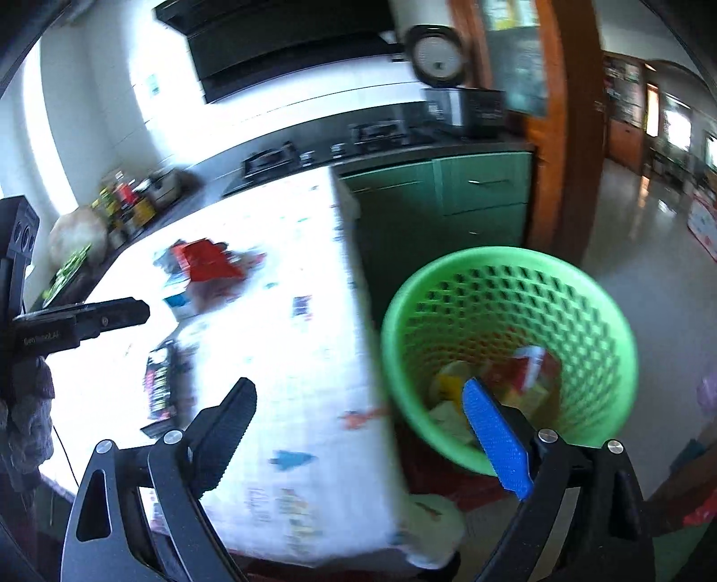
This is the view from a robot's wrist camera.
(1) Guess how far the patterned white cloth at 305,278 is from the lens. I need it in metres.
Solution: 0.325 m
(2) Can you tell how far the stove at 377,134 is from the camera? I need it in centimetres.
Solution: 90.0 cm
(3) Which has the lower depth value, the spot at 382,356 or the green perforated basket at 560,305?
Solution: the spot at 382,356
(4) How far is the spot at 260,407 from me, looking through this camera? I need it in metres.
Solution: 0.209 m
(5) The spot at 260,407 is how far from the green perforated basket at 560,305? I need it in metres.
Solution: 0.368 m
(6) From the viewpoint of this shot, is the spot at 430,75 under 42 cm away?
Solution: no
